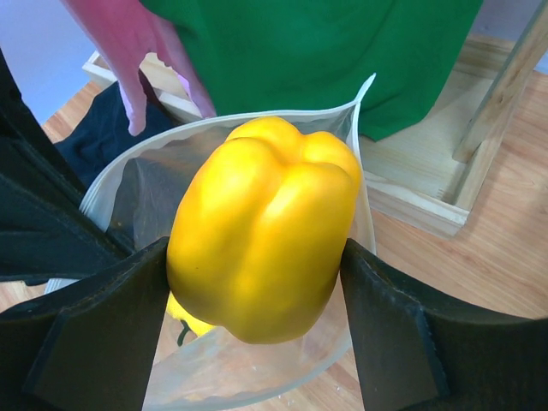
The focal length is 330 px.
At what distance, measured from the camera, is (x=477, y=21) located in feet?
1.339

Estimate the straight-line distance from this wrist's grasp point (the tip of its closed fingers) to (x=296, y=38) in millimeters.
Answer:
194

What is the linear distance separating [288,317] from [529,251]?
0.334 m

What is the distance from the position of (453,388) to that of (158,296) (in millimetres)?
99

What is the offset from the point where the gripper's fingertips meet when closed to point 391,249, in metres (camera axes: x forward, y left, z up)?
(0.218, -0.139, -0.031)

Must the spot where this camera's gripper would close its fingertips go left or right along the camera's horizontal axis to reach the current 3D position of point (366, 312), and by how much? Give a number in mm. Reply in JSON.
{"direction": "right", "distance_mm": 37}

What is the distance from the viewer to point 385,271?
0.338ft

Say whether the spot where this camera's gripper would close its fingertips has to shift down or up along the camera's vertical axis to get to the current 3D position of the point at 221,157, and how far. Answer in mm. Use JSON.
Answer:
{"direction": "up", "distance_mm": 35}

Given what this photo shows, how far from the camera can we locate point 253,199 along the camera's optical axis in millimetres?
106

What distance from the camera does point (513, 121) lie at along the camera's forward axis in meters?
0.397

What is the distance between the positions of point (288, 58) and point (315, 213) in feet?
0.704

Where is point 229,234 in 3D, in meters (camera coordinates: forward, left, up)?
(0.110, 0.014, -0.010)

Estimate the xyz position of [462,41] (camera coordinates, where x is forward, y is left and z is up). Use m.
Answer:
(0.337, -0.196, 0.166)

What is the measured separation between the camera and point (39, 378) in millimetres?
62

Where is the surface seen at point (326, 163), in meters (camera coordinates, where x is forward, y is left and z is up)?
(0.119, -0.020, 0.014)

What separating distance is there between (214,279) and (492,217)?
35.5 centimetres

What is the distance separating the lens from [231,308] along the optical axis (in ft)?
0.412

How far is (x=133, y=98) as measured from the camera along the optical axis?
0.705 ft

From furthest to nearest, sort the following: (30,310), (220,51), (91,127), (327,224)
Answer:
(91,127), (220,51), (327,224), (30,310)

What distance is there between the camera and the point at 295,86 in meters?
0.327

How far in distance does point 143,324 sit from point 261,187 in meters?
0.060

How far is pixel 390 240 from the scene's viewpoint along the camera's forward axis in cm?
37.1

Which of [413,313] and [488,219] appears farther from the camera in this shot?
[488,219]

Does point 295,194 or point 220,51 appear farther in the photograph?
point 220,51

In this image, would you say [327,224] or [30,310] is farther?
[327,224]

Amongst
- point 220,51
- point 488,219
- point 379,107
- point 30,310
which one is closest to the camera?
point 30,310

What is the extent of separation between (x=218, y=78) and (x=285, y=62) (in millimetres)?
74
